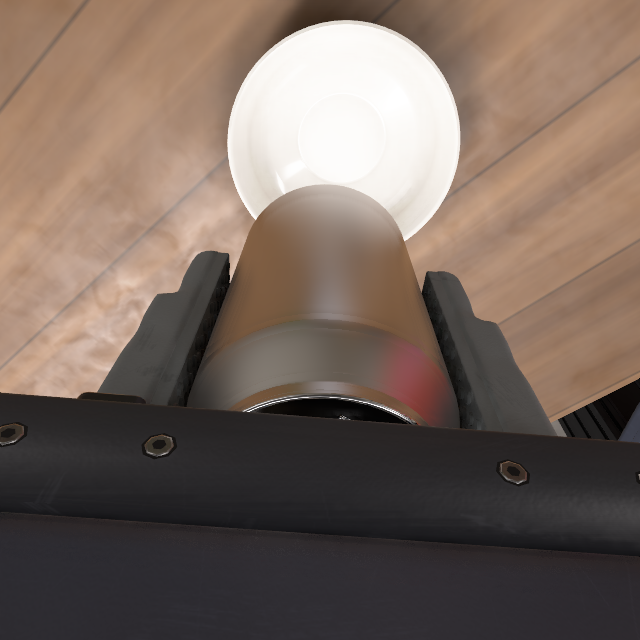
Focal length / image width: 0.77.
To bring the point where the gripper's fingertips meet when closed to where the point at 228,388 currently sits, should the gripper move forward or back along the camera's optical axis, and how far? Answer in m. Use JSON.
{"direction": "back", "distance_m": 0.067}

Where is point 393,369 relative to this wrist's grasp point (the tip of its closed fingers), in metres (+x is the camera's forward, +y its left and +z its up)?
(-0.069, -0.012, -0.020)

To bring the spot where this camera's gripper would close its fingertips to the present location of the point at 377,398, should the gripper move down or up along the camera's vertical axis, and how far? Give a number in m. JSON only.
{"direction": "down", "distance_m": 0.024}

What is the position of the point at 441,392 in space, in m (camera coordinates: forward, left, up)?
(0.101, -0.025, -0.015)

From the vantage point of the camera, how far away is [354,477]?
69 mm

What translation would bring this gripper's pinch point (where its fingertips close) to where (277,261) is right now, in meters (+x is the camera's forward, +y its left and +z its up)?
(-0.038, 0.013, 0.004)

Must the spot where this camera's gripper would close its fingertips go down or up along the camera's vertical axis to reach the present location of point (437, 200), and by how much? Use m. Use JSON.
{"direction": "up", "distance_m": 0.071}

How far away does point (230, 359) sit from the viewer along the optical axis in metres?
0.099

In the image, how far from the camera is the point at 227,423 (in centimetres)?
7.5

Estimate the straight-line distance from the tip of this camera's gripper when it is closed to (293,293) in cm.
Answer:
5.6

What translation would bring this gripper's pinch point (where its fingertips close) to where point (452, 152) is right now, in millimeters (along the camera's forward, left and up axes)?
(161, -84, 98)

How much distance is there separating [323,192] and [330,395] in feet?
0.321

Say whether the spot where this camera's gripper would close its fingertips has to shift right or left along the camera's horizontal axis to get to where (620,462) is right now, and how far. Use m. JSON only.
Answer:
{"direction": "right", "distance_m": 0.044}

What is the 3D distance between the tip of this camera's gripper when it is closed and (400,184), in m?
0.231

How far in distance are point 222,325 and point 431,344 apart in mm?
47

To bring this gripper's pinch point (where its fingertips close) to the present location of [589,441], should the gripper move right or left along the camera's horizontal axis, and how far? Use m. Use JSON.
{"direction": "right", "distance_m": 0.041}

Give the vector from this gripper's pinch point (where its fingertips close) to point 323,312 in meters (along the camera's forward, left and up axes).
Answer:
(-0.064, 0.001, -0.009)

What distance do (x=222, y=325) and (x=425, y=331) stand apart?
0.046m

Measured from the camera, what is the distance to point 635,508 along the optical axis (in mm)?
68

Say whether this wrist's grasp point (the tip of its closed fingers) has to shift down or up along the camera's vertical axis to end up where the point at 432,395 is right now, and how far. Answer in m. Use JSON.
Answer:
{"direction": "down", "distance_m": 0.025}
